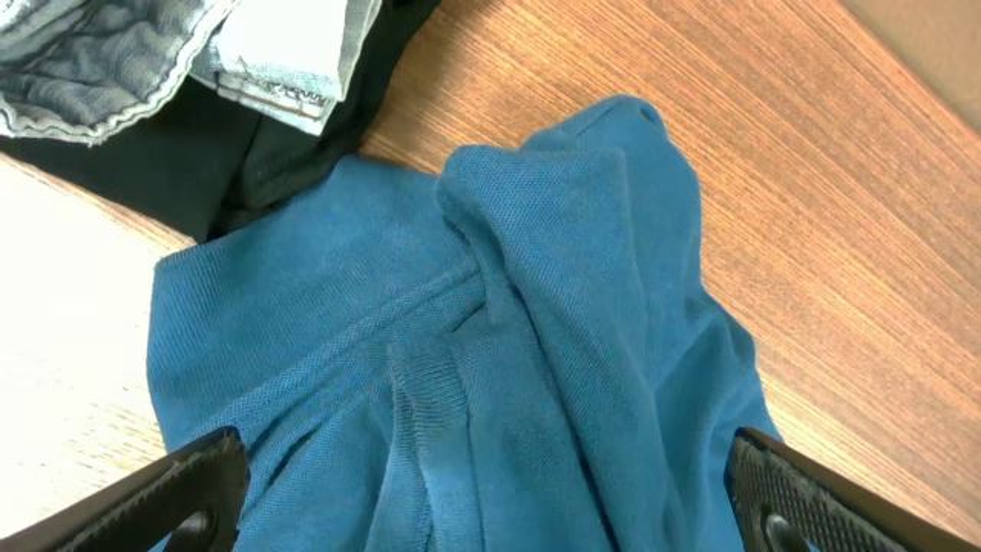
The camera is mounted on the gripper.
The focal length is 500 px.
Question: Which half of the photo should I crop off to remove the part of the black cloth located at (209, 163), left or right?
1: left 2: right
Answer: 1: left

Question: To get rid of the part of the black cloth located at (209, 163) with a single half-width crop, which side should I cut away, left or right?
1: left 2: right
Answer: 1: left

